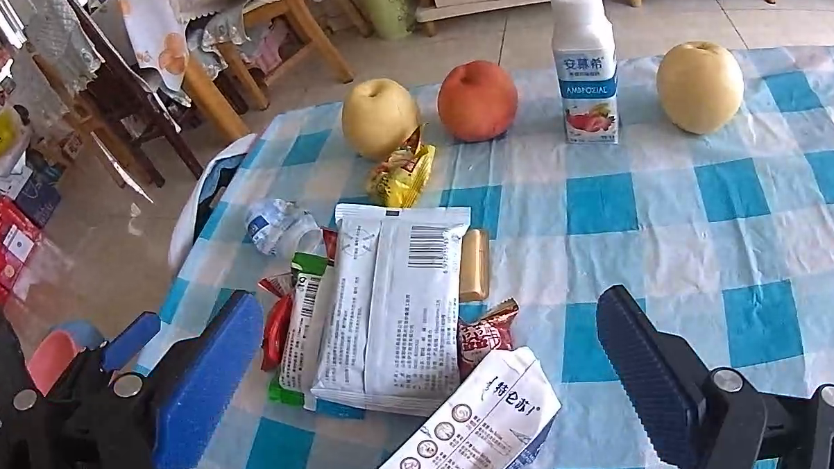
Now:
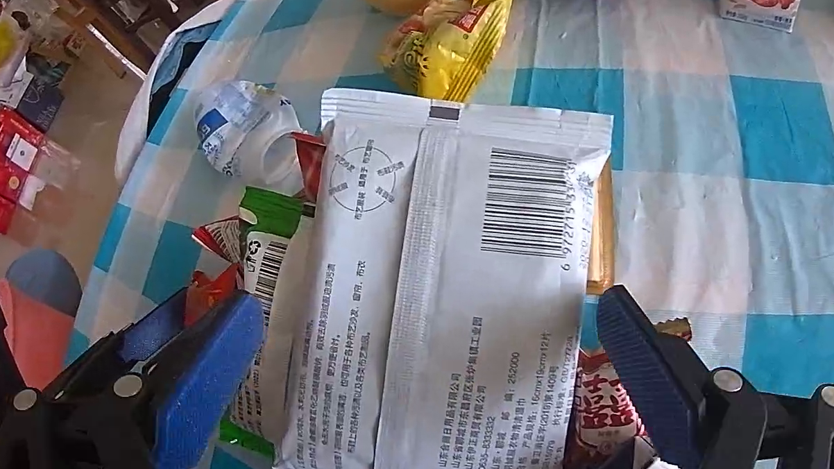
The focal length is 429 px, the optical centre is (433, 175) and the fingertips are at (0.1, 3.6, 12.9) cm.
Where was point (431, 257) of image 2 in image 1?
[387, 273]
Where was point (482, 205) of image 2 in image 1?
[408, 249]
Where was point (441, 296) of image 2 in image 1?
[392, 288]
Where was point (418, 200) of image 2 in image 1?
[380, 250]
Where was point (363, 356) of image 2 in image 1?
[358, 317]
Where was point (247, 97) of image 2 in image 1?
[280, 209]
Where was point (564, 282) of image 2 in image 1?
[445, 279]
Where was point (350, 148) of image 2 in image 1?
[350, 229]
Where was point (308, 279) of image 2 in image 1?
[332, 289]
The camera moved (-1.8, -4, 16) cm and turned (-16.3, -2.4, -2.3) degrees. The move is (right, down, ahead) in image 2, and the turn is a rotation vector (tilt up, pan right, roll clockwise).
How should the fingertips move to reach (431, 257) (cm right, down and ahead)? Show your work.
Match in image 1: (387, 273)
Lens distortion: small
With the camera's turn undone = (387, 273) rotated by (16.3, 2.4, 2.3) degrees = (405, 148)
Shift in y = 148 - 257 = -109 px
Pixels from centre = 148 - 175 = -27 px
Depth = (focal length * move down - pixels from centre * move ahead) / shift = (429 * (-4) - (-27) * 16) / (-109) = (-1716 - (-432)) / (-109) = -1284 / (-109) = 11.8 cm
Right of the camera = (x - centre x) * depth / focal length = (431 - 433) * 11.8 / 429 = -0.1 cm
Down from the camera = (y - centre y) * depth / focal length = (257 - 175) * 11.8 / 429 = 2.3 cm
Offset = (right, down, depth) - fingertips = (-0.1, 2.3, 11.8) - (0.1, 3.6, 12.9) = (-0.2, -1.3, -1.1) cm
Would the fingertips close on that exact spot? maybe
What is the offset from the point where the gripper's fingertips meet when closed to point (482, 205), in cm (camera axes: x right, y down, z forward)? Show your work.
Match in image 1: (408, 249)
Lens distortion: small
With the camera's turn undone = (408, 249) rotated by (16.3, 2.4, 2.3) degrees = (426, 125)
Shift in y = 125 - 205 = -80 px
Pixels from centre = 125 - 175 = -50 px
Depth = (focal length * move down - pixels from centre * move ahead) / shift = (429 * (-4) - (-50) * 16) / (-80) = (-1716 - (-800)) / (-80) = -916 / (-80) = 11.4 cm
Right of the camera = (x - centre x) * depth / focal length = (482 - 433) * 11.4 / 429 = 1.3 cm
Down from the camera = (y - centre y) * depth / focal length = (205 - 175) * 11.4 / 429 = 0.8 cm
Offset = (right, down, depth) - fingertips = (1.3, 0.8, 11.4) - (0.1, 3.6, 12.9) = (1.2, -2.8, -1.5) cm
Would the fingertips close on that exact spot? no
